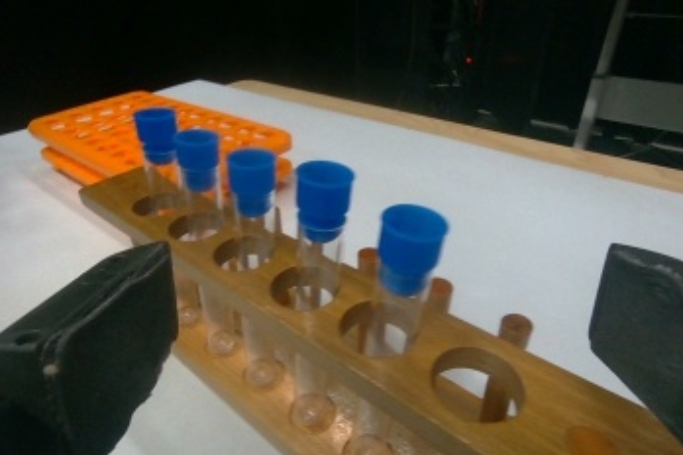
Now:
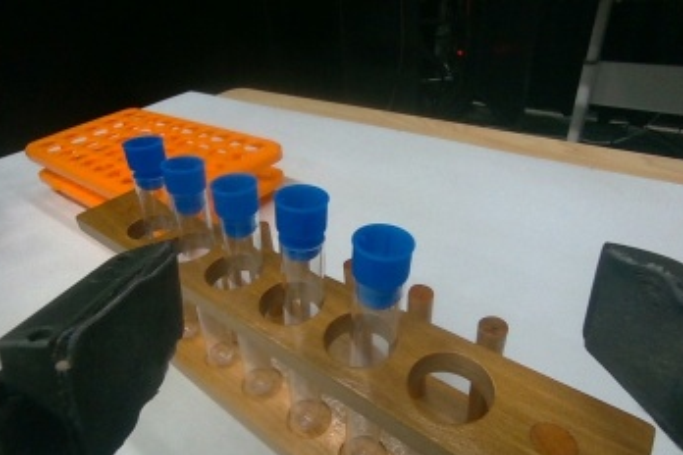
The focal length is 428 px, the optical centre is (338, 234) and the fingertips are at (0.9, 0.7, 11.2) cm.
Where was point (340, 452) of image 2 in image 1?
[344, 449]
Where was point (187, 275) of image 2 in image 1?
[194, 256]
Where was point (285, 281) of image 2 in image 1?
[299, 265]
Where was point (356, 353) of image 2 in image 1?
[372, 344]
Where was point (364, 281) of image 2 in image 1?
[391, 263]
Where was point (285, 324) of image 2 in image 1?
[297, 309]
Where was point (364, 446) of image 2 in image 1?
[369, 445]
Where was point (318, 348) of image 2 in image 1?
[334, 335]
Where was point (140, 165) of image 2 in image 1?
[151, 137]
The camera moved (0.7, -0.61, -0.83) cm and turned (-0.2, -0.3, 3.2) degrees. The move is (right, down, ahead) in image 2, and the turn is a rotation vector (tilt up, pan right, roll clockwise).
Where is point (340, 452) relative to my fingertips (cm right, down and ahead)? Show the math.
Match in image 1: (344, 449)
Lens distortion: small
Without the rotation = (344, 449) rotated by (0.2, 0.3, -3.2) degrees = (358, 446)
Parallax in x = 358 - 340 = 18 px
Pixels from centre = 358 - 338 = 20 px
Depth = (focal length × move right - pixels from centre × move ahead) / parallax = (428 × 0.7 - 20 × (-0.83)) / 18 = (299.6 - (-16.6)) / 18 = 316.2 / 18 = 17.6 cm
Right of the camera = (x - centre x) × depth / focal length = (340 - 338) × 17.6 / 428 = 0.1 cm
Down from the camera = (y - centre y) × depth / focal length = (452 - 234) × 17.6 / 428 = 9.0 cm
From the fingertips = (right, down, depth) - fingertips = (0.1, 9.0, 17.6) - (0.9, 0.7, 11.2) = (-0.8, 8.3, 6.4) cm
Would closing now pinch that exact spot? no
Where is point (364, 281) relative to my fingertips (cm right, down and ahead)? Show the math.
Match in image 1: (391, 263)
Lens distortion: small
Without the rotation = (391, 263) rotated by (0.2, 0.3, -3.2) degrees = (395, 258)
Parallax in x = 395 - 364 = 31 px
Pixels from centre = 395 - 338 = 57 px
Depth = (focal length × move right - pixels from centre × move ahead) / parallax = (428 × 0.7 - 57 × (-0.83)) / 31 = (299.6 - (-47.31)) / 31 = 346.91 / 31 = 11.2 cm
Right of the camera = (x - centre x) × depth / focal length = (364 - 338) × 11.2 / 428 = 0.7 cm
Down from the camera = (y - centre y) × depth / focal length = (281 - 234) × 11.2 / 428 = 1.2 cm
From the fingertips = (right, down, depth) - fingertips = (0.7, 1.2, 11.2) - (0.9, 0.7, 11.2) = (-0.2, 0.5, 0.0) cm
Would closing now pinch that exact spot? yes
